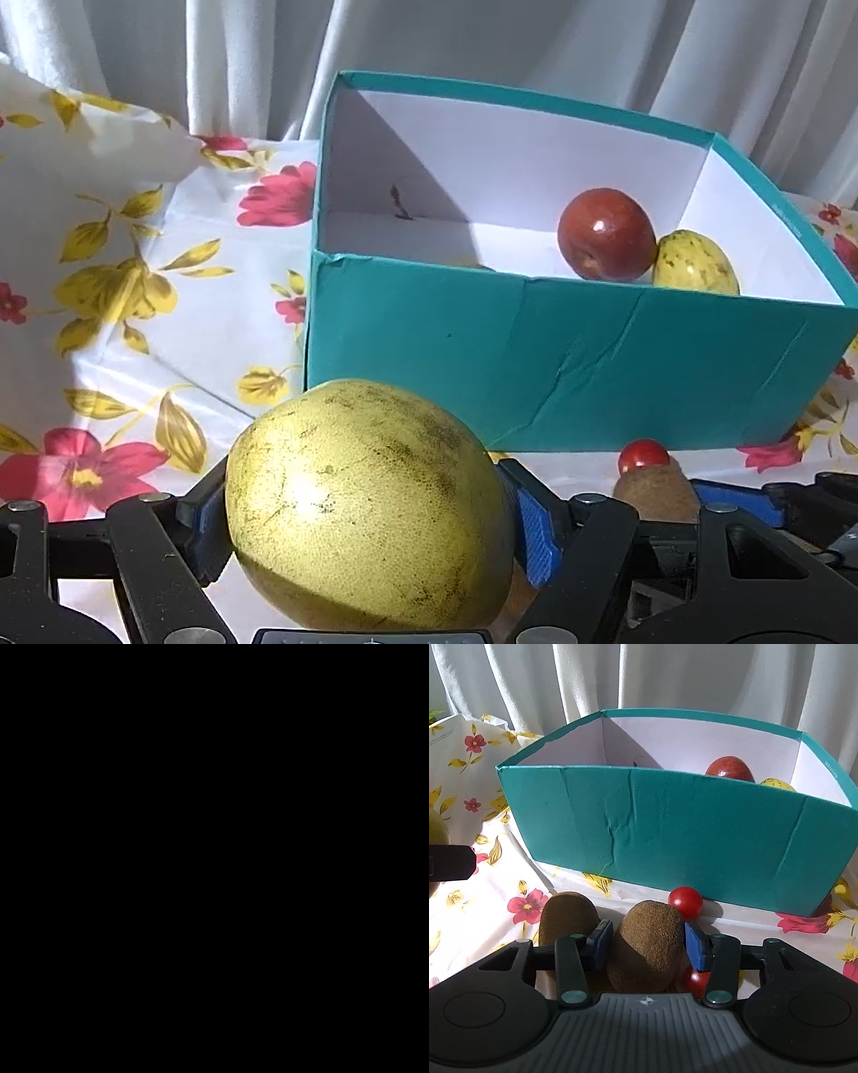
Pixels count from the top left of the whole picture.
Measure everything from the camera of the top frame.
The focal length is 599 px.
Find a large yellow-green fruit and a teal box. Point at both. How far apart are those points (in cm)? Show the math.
Large yellow-green fruit: at (370, 504), depth ≈ 9.6 cm
Teal box: at (569, 349), depth ≈ 23.5 cm
Offset in the image plane ≈ 8.5 cm
Depth offset = 23.5 − 9.6 = 13.9 cm
Distance = √(offset in the image plane² + depth offset²) = √(8.5² + 13.9²) = 16.3 cm
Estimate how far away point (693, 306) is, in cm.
22.0
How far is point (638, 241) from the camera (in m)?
0.353
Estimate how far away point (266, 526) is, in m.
0.100
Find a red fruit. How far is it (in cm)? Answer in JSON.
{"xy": [606, 234], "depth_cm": 35.0}
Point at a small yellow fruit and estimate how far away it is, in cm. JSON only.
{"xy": [694, 266], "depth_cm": 34.1}
